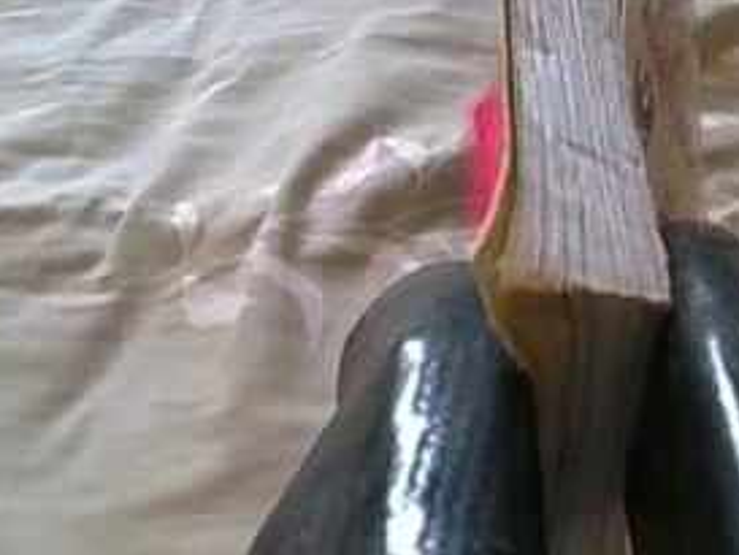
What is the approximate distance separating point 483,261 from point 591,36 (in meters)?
0.026

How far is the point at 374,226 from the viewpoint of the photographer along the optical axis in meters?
0.386

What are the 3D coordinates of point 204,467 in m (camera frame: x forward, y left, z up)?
(0.330, 0.049, -0.058)

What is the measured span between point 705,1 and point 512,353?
1.339 ft

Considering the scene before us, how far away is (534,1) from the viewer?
0.085m

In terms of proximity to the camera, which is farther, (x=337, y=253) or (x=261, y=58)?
(x=261, y=58)

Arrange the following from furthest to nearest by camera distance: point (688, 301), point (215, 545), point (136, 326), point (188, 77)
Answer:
point (188, 77)
point (136, 326)
point (215, 545)
point (688, 301)

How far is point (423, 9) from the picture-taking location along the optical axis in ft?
1.588

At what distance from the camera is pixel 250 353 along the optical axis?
359mm

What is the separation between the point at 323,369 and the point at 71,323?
0.097 metres

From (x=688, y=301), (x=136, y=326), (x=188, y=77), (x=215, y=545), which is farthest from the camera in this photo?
(x=188, y=77)

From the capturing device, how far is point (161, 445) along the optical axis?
341 millimetres

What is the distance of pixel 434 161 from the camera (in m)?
0.399

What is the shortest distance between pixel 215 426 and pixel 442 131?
0.476 ft

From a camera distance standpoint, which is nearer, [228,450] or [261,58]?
[228,450]

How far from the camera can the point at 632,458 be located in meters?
0.074

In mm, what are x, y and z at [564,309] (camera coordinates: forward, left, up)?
(68, -13, -2)

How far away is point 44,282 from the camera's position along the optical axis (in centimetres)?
40.4

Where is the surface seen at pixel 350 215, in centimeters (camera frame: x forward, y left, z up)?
(39.1, 0.6, 2.1)

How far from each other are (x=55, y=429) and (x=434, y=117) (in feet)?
0.585

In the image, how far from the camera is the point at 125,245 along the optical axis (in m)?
0.409

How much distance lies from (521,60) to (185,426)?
279mm

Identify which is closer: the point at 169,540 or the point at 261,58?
the point at 169,540
